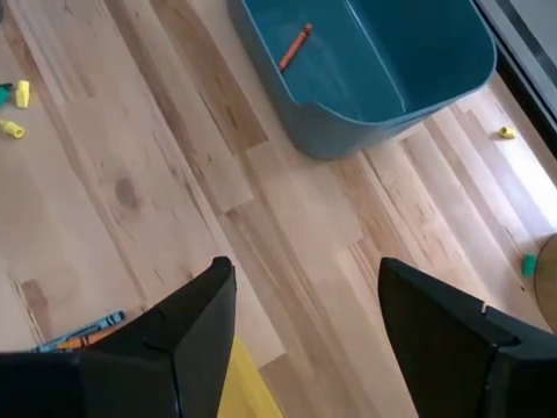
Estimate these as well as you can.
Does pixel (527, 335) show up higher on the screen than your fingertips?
No.
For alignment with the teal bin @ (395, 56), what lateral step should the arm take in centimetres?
Approximately 12.6 centimetres right.
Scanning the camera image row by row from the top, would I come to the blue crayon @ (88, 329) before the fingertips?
No.
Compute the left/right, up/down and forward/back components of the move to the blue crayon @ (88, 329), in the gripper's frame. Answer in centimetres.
Go 17.3 centimetres left, 15.4 centimetres down and 17.0 centimetres forward.
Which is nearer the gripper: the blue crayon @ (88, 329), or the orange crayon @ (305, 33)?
Should be the blue crayon.
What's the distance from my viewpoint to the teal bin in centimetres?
Roughly 43.6 centimetres.
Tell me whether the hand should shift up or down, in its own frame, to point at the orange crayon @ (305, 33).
It's up.
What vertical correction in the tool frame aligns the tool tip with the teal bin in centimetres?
7.0 centimetres up relative to the gripper axis.
